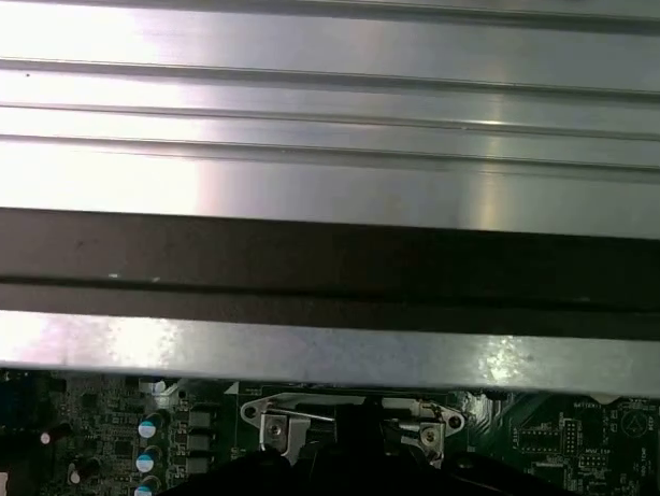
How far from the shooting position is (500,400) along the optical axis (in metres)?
0.197

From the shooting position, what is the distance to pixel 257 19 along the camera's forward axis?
22.1cm

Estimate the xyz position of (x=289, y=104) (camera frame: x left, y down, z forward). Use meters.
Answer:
(0.021, -0.073, 0.219)

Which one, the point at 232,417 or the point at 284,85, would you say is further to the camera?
the point at 284,85

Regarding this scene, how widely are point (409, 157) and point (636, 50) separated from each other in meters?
0.127

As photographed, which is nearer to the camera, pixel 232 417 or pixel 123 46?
pixel 232 417

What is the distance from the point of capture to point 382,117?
220 millimetres

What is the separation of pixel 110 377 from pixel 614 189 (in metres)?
0.270

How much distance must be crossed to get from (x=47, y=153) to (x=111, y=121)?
0.037 meters

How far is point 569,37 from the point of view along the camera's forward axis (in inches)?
8.58

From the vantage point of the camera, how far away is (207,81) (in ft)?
0.720

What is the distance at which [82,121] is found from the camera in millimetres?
219

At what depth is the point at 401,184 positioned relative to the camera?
0.225 m

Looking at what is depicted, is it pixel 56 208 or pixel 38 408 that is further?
pixel 56 208

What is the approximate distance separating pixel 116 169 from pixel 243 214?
69 millimetres

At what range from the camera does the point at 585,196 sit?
223 mm

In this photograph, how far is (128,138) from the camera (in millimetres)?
218

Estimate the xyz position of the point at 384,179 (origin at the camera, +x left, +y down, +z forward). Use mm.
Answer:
(-29, -36, 225)

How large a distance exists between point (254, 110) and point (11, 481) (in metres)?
0.195

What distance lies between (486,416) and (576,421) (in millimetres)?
43

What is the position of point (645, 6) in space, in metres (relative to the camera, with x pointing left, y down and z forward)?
(-0.162, -0.124, 0.219)
